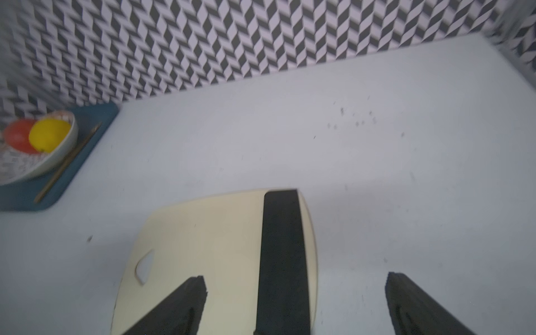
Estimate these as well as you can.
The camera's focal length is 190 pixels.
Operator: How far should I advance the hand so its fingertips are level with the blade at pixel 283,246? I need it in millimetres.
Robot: I'd say 126 mm.
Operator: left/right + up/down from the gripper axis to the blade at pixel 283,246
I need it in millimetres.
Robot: Move the gripper 8 mm to the right and 112 mm down.
